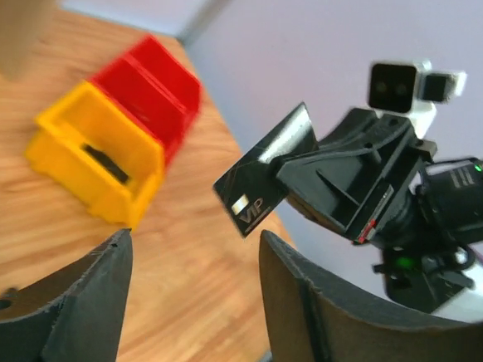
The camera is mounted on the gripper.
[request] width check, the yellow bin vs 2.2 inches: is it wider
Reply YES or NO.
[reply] YES
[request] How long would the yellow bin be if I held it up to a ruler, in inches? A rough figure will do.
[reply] About 7 inches
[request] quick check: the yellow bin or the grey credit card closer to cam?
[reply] The grey credit card
